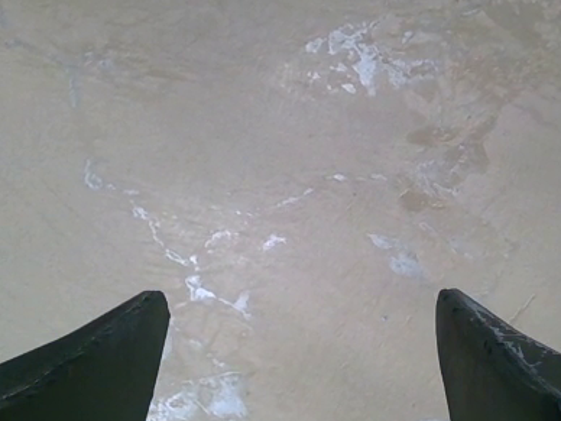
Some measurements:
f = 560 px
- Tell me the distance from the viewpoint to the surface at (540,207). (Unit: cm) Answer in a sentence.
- Seen from the camera, the surface at (540,207) lies at a depth of 30.9 centimeters.
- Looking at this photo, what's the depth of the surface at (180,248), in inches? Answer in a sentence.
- In camera coordinates, the surface at (180,248) has a depth of 12.5 inches.
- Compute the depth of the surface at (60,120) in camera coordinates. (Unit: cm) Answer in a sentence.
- From the viewpoint of this photo, the surface at (60,120) is 33.2 centimeters away.
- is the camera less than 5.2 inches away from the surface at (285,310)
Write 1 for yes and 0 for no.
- 0
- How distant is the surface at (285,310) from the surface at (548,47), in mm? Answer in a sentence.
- A straight line from the surface at (548,47) to the surface at (285,310) would be 218 millimeters long.
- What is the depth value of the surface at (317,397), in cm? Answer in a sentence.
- From the viewpoint of this photo, the surface at (317,397) is 30.4 centimeters away.
